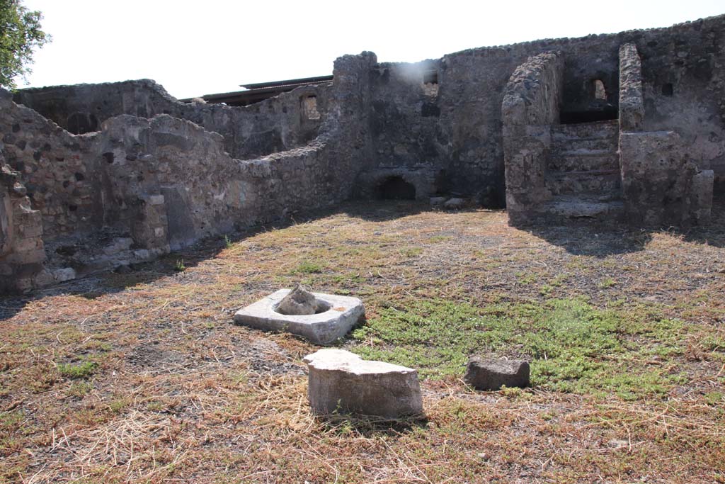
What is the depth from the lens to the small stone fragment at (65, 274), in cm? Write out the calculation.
Edge pixels: (53, 277), (75, 272)
Actual size across the view ~ 24.2 cm
Size in the image = sqrt((75 - 53)**2 + (277 - 272)**2) = 23 px
Focal length ~ 620 px
Depth = focal length * actual size / size in the image = 620 * 24.2 / 23 = 652.3 cm
